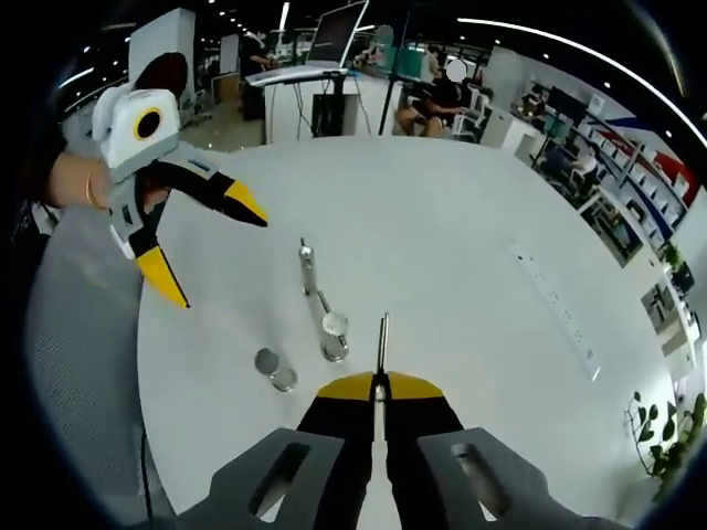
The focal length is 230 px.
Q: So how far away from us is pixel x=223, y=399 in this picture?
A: 16.6cm
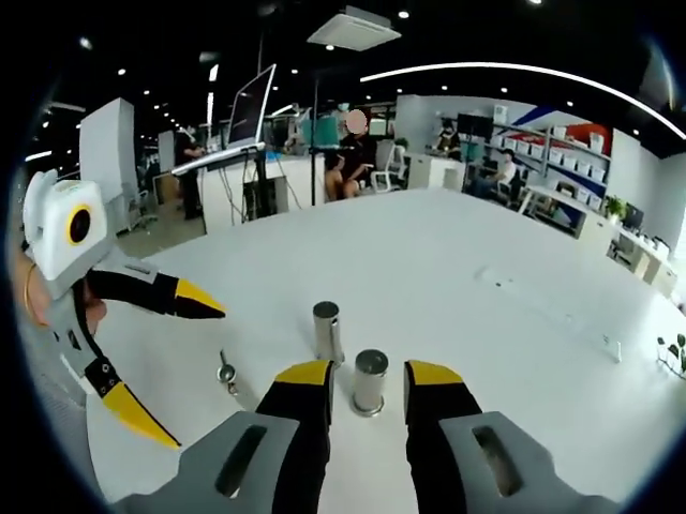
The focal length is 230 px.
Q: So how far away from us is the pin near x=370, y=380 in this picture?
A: 12.3cm
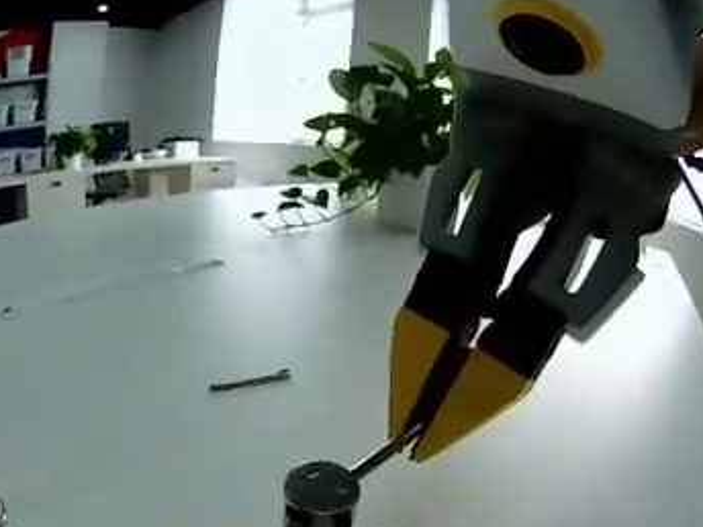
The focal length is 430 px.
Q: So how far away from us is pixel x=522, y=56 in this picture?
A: 10.1cm
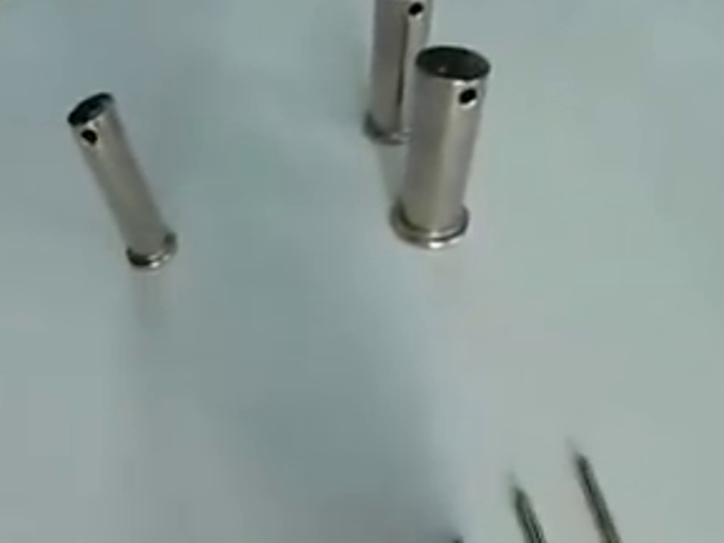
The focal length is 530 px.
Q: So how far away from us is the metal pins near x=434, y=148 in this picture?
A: 15.2cm
